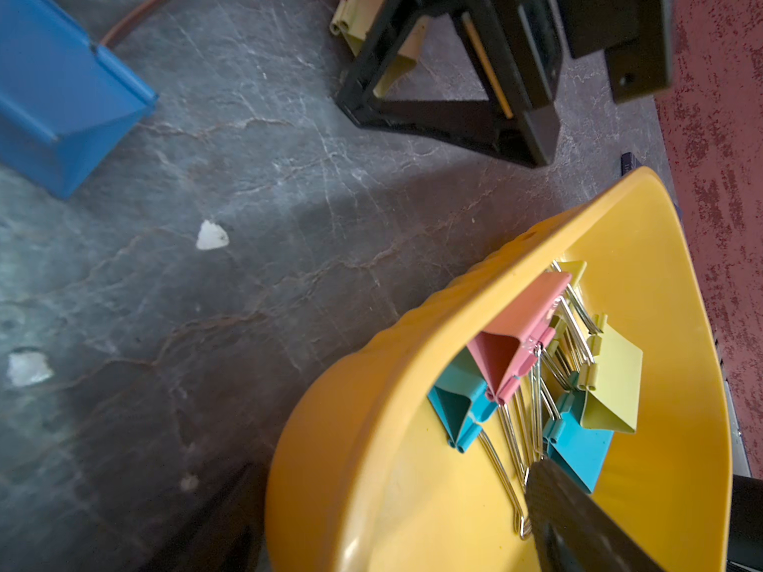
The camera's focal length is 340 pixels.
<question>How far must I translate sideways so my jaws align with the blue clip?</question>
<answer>7.2 centimeters to the left</answer>
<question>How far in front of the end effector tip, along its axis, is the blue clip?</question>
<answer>1.1 centimeters</answer>
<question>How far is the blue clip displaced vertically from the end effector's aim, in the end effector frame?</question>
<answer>9.0 centimeters up</answer>
